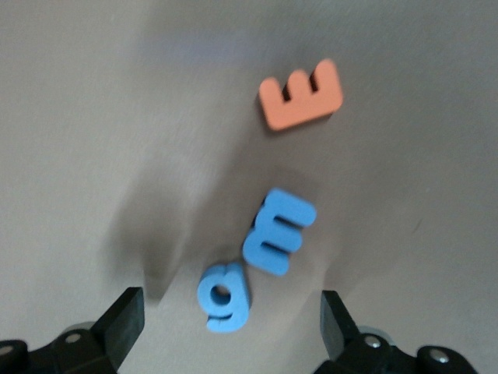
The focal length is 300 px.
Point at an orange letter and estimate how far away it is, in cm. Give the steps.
Position in the image: (313, 97)
Endpoints: (263, 108), (339, 83)
Apparent size = sqrt((339 - 263)^2 + (108 - 83)^2) = 80 px
Physical size ≈ 3.2 cm
Depth = focal length * physical size / apparent size = 300 * 3.2 / 80 = 12.0 cm
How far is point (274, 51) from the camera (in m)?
0.126
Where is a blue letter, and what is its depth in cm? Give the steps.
Position in the image: (227, 311)
Endpoints: (215, 266), (232, 331)
Apparent size = sqrt((232 - 215)^2 + (331 - 266)^2) = 67 px
Physical size ≈ 3.4 cm
Depth = focal length * physical size / apparent size = 300 * 3.4 / 67 = 15.2 cm
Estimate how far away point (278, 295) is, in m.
0.153
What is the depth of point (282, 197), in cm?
13.4
